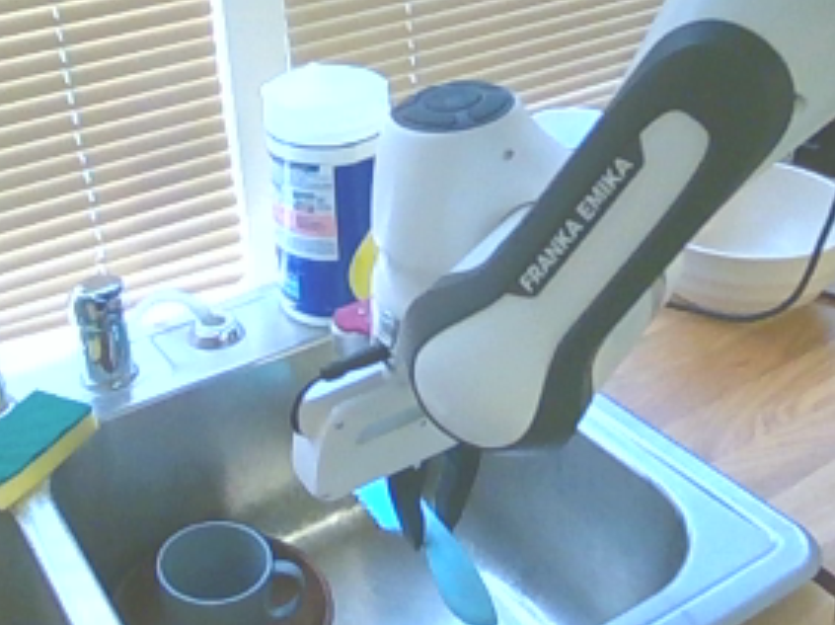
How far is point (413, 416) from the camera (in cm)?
73.6
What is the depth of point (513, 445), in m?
0.562
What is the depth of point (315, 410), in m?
0.704
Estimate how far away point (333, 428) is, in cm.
69.9
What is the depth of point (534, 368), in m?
0.537
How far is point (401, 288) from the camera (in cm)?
68.3
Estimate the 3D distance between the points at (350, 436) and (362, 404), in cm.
2.4
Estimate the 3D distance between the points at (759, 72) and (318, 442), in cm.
37.3
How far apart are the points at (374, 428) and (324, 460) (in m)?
0.038
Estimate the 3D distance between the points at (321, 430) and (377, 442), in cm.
4.4
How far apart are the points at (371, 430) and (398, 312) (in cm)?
8.6
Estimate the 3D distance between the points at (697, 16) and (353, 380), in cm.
34.0
